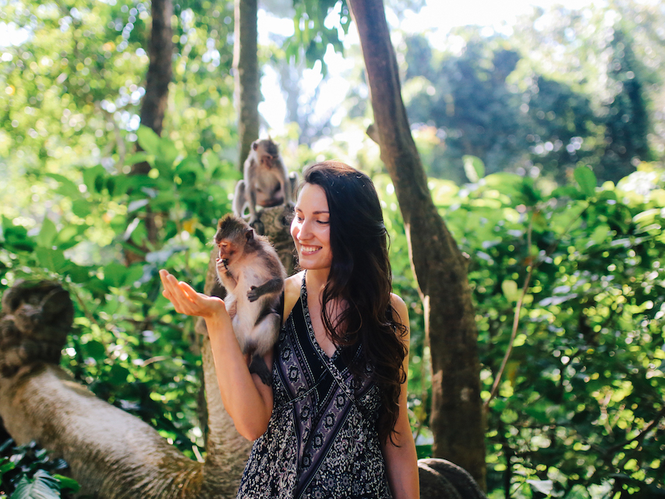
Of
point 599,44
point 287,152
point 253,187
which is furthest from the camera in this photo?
point 599,44

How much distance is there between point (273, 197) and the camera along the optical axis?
9.57 ft

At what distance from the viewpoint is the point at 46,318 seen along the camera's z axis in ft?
8.65

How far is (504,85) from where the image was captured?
2005cm

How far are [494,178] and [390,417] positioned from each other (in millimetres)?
1853

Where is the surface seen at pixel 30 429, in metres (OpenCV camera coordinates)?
(-1.61, 0.96, 2.34)

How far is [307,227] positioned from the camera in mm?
1225

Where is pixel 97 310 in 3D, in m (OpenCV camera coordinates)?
(-1.66, 0.43, 3.13)

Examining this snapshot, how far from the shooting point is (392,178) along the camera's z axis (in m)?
2.12

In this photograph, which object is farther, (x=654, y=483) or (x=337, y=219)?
(x=654, y=483)

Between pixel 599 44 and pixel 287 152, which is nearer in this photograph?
pixel 287 152

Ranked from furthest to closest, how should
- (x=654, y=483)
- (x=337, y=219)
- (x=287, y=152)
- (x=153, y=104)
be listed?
(x=287, y=152) > (x=153, y=104) > (x=654, y=483) > (x=337, y=219)

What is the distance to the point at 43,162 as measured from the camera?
23.6ft

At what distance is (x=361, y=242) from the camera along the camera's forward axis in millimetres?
1274

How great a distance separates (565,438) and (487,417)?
0.42 meters

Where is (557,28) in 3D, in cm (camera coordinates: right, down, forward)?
(1053, -1036, 2190)

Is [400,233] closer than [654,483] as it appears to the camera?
No

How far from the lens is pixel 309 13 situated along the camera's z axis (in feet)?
8.84

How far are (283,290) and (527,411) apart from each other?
5.12 ft

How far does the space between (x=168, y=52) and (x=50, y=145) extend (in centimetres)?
547

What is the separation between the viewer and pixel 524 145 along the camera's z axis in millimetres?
18510

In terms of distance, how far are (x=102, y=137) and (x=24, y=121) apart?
3.82 feet

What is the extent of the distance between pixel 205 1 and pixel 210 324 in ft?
22.1
